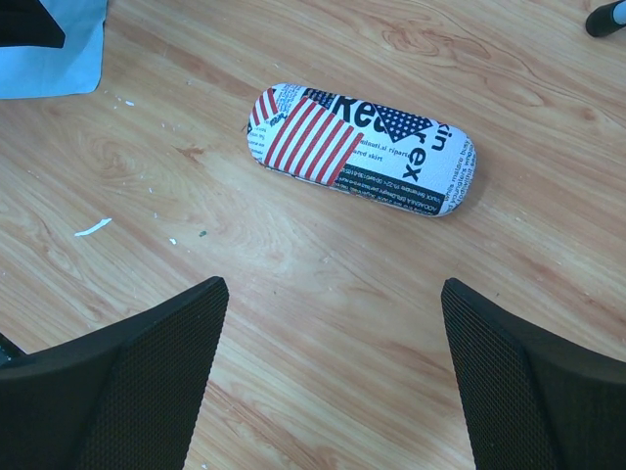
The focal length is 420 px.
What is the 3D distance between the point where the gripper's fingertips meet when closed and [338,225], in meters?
0.159

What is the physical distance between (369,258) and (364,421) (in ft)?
0.364

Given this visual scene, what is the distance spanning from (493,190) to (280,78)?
0.184 m

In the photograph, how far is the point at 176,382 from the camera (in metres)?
0.112

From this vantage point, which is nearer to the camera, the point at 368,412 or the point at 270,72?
the point at 368,412

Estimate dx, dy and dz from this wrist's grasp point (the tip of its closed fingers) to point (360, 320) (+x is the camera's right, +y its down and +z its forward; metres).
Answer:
(0.026, 0.041, 0.143)

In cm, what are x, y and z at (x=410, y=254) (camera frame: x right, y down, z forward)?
(6.9, 1.3, 29.1)

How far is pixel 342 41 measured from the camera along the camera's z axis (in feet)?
1.069

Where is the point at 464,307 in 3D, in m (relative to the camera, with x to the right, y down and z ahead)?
(0.044, 0.021, 0.120)

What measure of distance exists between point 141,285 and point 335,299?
0.499 ft

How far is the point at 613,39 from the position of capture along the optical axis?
0.277 m

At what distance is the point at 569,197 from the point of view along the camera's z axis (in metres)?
0.271

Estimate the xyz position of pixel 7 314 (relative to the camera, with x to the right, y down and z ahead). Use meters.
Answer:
(-0.246, 0.064, 0.360)

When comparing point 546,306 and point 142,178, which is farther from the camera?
point 142,178

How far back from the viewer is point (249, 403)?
303mm

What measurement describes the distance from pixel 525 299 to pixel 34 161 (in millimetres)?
407

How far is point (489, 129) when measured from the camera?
0.290 metres

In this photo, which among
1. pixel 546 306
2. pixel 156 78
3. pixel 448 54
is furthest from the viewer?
pixel 156 78

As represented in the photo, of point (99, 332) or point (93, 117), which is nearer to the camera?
point (99, 332)

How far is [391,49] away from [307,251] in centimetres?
16.6

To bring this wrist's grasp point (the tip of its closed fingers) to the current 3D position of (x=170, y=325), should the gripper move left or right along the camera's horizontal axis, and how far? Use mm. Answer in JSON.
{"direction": "left", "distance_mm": 42}

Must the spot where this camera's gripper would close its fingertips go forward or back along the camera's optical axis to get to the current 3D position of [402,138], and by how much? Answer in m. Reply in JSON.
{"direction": "forward", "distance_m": 0.114}

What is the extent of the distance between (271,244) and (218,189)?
6.2cm

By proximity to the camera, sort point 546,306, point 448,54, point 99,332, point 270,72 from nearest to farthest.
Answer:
point 99,332 < point 546,306 < point 448,54 < point 270,72

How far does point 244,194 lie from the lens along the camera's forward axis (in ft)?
1.072

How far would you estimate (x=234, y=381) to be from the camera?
30.8cm

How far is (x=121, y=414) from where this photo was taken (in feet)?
0.285
